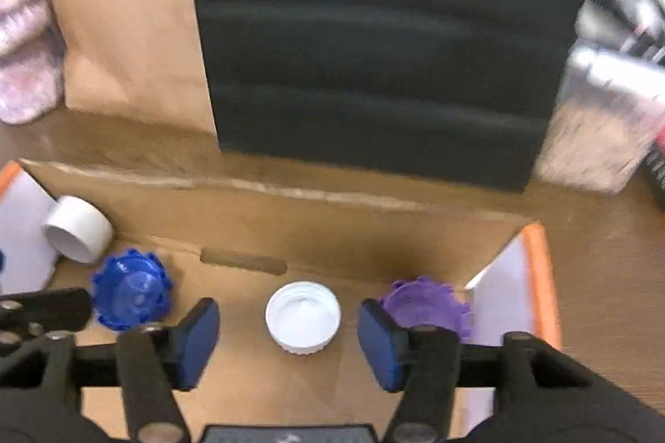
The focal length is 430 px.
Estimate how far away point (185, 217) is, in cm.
26.6
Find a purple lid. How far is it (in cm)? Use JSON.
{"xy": [416, 301], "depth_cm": 22.8}
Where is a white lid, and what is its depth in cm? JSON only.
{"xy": [303, 312], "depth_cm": 23.6}
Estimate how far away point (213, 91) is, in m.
0.330
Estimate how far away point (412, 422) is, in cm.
6.0
